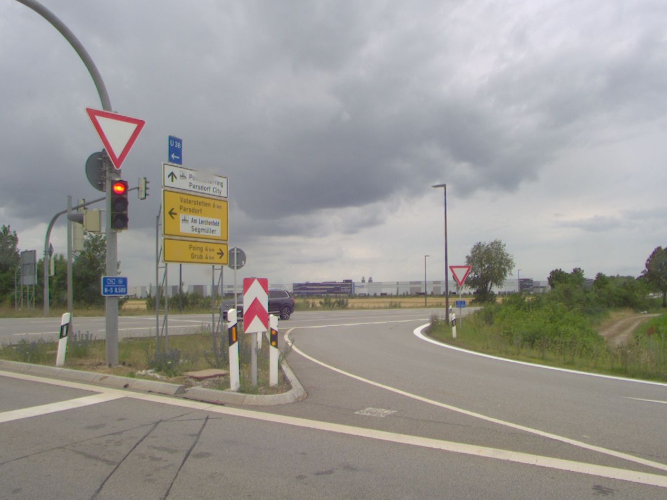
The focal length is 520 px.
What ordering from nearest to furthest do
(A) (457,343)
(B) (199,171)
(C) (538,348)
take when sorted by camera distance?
(B) (199,171)
(C) (538,348)
(A) (457,343)

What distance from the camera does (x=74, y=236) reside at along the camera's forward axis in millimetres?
14029

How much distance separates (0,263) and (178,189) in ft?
115

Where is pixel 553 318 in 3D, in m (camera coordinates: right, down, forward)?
(9.51, 2.83, 22.43)

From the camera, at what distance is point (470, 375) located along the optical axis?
994 centimetres

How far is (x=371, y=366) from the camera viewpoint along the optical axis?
10816mm

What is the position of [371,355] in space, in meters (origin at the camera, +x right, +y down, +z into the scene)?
(0.98, 2.61, 13.31)

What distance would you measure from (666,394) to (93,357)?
420 inches

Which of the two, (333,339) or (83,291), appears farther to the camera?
(83,291)

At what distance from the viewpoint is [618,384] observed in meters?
9.39

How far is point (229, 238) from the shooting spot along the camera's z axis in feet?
45.7

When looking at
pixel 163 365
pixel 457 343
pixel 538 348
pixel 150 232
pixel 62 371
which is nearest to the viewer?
pixel 163 365

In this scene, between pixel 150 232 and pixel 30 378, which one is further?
pixel 150 232

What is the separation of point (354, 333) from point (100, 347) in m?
10.7

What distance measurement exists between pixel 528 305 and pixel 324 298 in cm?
3658

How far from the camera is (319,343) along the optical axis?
53.5 feet

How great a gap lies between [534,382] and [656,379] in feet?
10.9

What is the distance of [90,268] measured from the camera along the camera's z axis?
130 feet

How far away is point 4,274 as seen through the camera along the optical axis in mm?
38941

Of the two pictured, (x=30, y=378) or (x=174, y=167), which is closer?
(x=30, y=378)

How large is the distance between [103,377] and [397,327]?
19.7m

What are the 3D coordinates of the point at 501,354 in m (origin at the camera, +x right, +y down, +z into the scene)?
(4.95, 2.95, 15.23)

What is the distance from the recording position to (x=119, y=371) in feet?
29.4
